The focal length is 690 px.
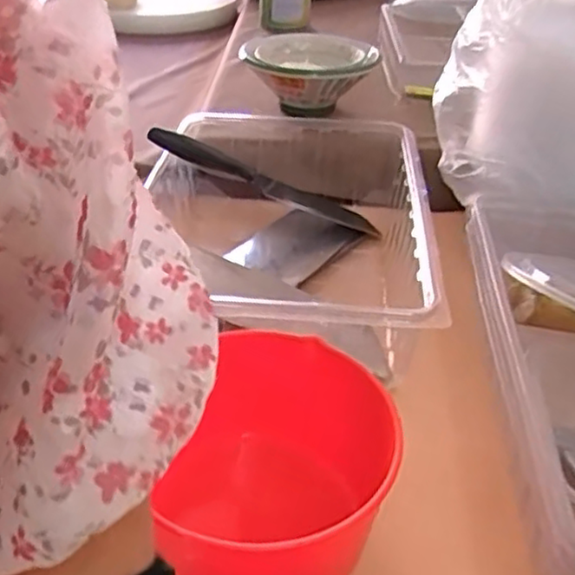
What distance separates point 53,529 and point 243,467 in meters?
0.350

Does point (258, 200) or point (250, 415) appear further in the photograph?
point (258, 200)

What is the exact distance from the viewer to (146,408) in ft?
0.735

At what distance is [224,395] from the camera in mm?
533

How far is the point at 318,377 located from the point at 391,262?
0.291m

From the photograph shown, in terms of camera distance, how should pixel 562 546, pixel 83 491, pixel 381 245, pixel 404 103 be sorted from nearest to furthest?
pixel 83 491, pixel 562 546, pixel 381 245, pixel 404 103

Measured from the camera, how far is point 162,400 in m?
0.228

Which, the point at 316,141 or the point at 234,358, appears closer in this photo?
the point at 234,358

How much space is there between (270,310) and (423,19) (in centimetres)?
100.0

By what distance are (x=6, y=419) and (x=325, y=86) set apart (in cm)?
72.3

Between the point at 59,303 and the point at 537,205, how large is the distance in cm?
54.7

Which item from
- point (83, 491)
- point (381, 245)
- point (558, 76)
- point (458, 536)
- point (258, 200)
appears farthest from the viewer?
point (258, 200)

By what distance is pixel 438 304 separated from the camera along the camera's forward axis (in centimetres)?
51.2

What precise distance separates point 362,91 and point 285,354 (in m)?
0.597

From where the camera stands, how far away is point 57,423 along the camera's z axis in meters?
0.188

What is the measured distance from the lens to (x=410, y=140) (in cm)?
79.5

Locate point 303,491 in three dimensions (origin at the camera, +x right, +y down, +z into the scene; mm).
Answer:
(11, 150, 522)

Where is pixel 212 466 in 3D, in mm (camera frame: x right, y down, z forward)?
(-59, 138, 541)

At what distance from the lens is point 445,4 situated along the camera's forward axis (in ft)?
3.880

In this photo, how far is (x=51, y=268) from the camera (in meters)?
0.210

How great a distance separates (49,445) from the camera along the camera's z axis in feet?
0.621

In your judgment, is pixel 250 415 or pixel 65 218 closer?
pixel 65 218

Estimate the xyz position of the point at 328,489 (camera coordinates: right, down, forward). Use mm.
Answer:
(29, 146, 516)
